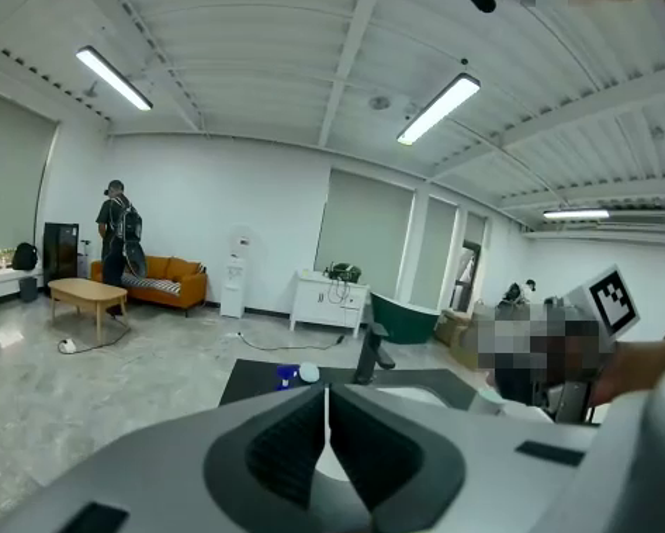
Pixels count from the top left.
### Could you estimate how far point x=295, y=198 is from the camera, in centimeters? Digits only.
318.4

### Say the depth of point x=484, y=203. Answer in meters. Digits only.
3.517

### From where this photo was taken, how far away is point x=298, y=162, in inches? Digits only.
123.9

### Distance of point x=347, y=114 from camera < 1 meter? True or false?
false

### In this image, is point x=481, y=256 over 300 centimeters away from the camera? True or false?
true

